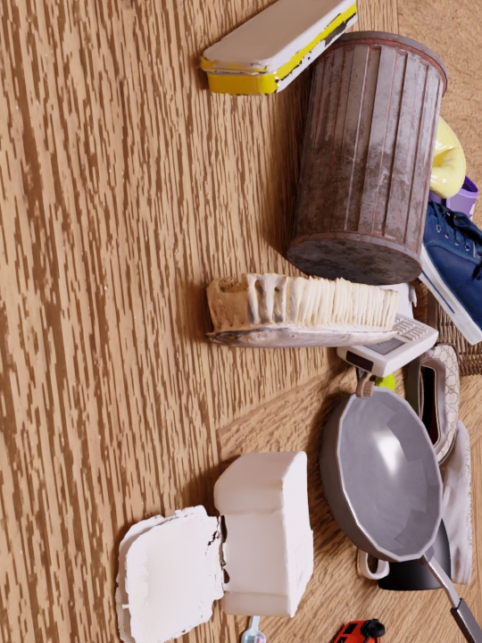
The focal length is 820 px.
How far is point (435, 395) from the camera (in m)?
0.987
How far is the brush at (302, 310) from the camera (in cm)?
69.7
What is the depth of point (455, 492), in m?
1.026
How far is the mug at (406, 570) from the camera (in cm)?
92.2
